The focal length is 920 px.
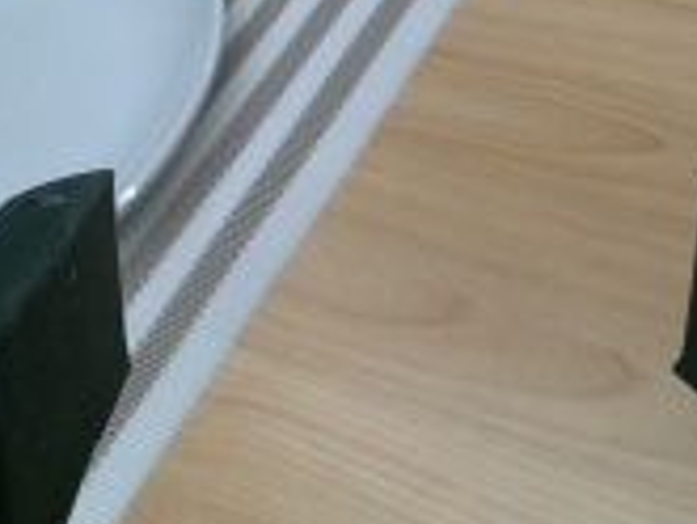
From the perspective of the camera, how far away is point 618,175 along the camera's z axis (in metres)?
0.231

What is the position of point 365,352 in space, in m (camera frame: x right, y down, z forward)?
(0.004, 0.021, 0.224)

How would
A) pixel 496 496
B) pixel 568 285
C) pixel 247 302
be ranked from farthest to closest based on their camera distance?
pixel 247 302
pixel 568 285
pixel 496 496

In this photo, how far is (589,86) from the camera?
250mm

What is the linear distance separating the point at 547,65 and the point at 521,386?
0.100 meters

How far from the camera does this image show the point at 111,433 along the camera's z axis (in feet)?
0.766

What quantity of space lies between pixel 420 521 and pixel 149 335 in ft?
0.298

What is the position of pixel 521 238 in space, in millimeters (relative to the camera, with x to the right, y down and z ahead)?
(43, -6, 229)

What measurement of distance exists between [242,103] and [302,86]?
20mm

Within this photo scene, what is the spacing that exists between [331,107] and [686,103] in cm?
10.1

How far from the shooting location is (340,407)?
0.218 meters

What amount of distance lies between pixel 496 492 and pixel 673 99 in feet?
0.374

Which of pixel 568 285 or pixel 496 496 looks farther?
pixel 568 285

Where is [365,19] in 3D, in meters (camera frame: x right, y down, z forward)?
(0.005, -0.079, 0.294)

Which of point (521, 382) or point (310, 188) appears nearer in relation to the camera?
point (521, 382)

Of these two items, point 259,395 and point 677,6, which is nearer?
point 259,395

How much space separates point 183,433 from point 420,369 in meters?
0.060

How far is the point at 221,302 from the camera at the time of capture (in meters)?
0.246

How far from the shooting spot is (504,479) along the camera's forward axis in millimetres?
197

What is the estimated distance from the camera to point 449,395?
212 mm

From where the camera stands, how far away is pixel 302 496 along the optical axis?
0.209 metres

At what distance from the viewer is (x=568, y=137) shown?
0.243 m

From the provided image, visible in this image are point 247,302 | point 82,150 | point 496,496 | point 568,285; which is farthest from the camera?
point 82,150
